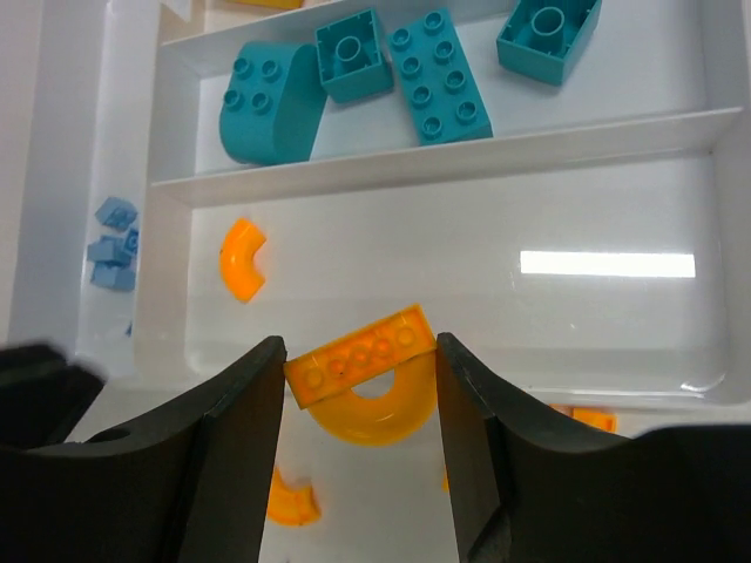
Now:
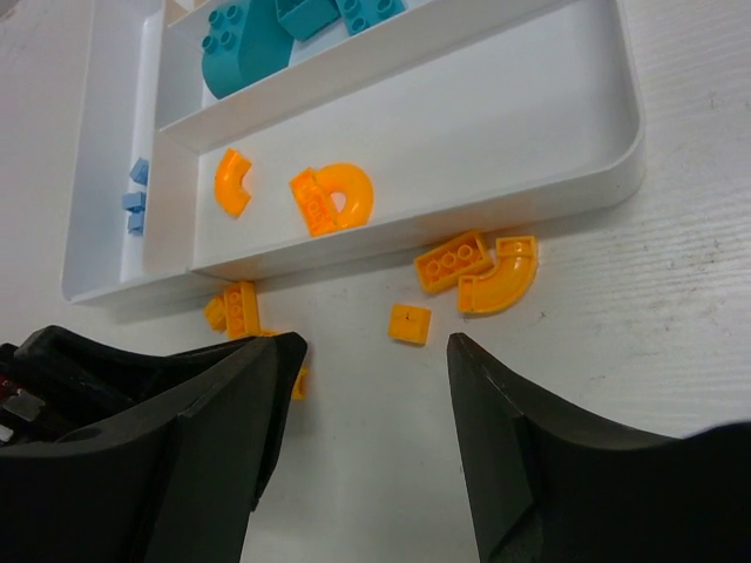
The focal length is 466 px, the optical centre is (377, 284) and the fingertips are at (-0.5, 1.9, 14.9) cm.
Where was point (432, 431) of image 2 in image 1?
out of view
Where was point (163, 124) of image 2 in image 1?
[158, 179]
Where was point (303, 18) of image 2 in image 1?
[351, 84]
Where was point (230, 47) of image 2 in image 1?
[264, 112]
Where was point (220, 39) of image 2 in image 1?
[250, 98]
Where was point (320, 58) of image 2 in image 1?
[377, 158]
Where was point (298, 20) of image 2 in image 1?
[344, 85]
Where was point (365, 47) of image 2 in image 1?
[438, 157]
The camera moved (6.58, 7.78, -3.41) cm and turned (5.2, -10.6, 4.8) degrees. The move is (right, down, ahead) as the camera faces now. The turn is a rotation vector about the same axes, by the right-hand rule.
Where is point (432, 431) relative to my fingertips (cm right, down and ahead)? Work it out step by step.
Match in image 1: out of view, so can't triangulate
Depth ≈ 20.4 cm
Right of the camera = (x - centre x) · depth / focal length = (432 - 377) · 20.4 / 466 = 2.4 cm
Down from the camera = (y - centre y) · depth / focal length = (431 - 284) · 20.4 / 466 = 6.4 cm
Offset = (right, down, depth) - fingertips = (2.4, 6.4, 20.4) - (-0.5, 1.9, 14.9) = (2.9, 4.5, 5.5) cm
If I closed now, would that point be between the fingertips? no
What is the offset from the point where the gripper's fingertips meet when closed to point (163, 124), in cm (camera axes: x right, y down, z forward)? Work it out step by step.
Match in image 1: (158, 179)
Lens distortion: small
With the camera's turn undone = (158, 179) rotated by (-5.2, 10.6, -4.8) degrees = (253, 242)
Disparity in y = 242 - 124 = 118 px
Pixels from centre = 242 - 284 = -42 px
Depth = (focal length · move down - pixels from centre · move ahead) / disparity = (466 · 7.78 - (-42) · (-3.41)) / 118 = (3625.48 - 143.22) / 118 = 3482.26 / 118 = 29.5 cm
Right of the camera ≈ -13.8 cm
Down from the camera ≈ -10.3 cm
Offset = (right, down, depth) - fingertips = (-13.8, -10.3, 29.5) - (-0.5, 1.9, 14.9) = (-13.3, -12.2, 14.6) cm
If I closed now, would that point be between the fingertips? no
